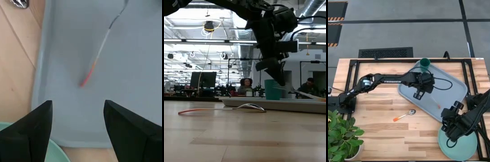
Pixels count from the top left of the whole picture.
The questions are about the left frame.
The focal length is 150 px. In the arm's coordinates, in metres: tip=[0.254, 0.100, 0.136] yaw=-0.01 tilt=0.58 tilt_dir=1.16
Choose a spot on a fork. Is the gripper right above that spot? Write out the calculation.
Fork: pixel (102, 45)
Spot straight below the gripper: (48, 107)
Gap right in the image: about 0.112 m
Gap up in the image: about 0.129 m
Image right, in the arm's axes = (cos(yaw), sin(yaw)) = (cos(-0.01), sin(-0.01)) = (1.000, -0.010)
Image up, in the arm's axes = (-sin(yaw), cos(yaw)) = (0.010, 1.000)
Move = gap right * image right + gap up * image up = 0.112 * (1.000, -0.010) + 0.129 * (0.010, 1.000) = (0.113, 0.128) m
Goal = tip + move = (0.254, 0.100) + (0.113, 0.128) = (0.367, 0.228) m
Length of the move = sqrt(0.113^2 + 0.128^2) = 0.171 m
Lined up (within 0.02 m)? 0.171 >= 0.02, so no
